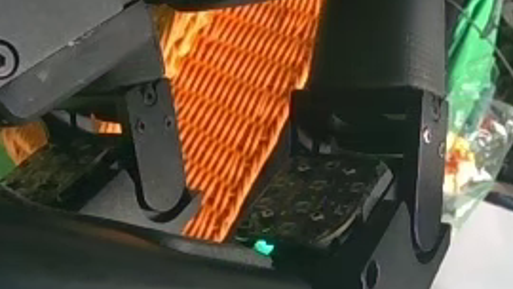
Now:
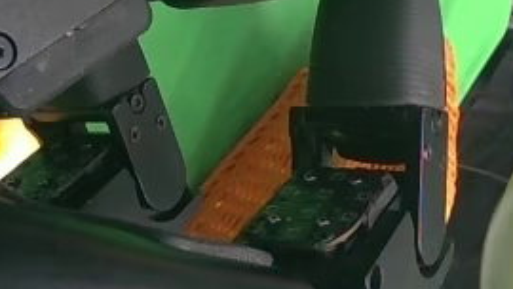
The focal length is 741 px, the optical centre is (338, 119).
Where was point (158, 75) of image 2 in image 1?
out of view
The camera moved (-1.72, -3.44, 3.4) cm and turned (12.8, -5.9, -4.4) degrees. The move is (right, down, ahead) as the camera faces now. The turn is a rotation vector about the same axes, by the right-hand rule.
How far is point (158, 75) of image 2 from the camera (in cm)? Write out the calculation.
Same point in image 1: out of view, so can't triangulate
Estimated depth: about 34.5 cm
